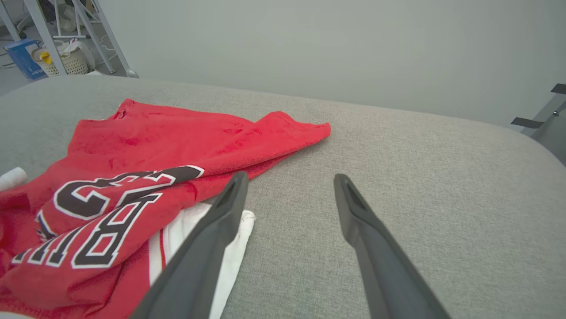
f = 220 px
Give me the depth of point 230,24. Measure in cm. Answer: 50.0cm.
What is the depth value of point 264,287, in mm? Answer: 170mm.
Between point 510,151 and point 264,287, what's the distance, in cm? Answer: 37.0cm.
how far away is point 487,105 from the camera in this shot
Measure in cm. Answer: 45.6cm.
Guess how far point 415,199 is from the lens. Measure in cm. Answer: 22.6cm.
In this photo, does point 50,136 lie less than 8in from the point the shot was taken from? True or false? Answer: False.
